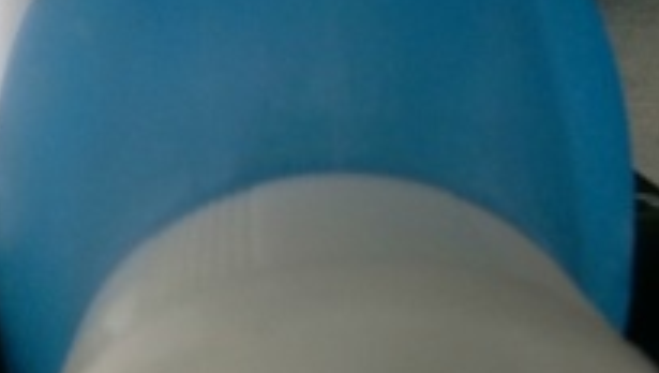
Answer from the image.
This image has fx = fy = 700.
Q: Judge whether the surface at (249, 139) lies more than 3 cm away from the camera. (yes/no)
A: Yes
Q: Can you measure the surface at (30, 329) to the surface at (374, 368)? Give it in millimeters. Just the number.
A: 48
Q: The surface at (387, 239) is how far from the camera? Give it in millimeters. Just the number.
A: 66
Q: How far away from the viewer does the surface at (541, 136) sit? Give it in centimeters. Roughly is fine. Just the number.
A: 9
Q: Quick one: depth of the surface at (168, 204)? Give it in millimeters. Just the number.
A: 77
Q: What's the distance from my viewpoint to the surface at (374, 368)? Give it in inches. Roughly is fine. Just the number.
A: 2
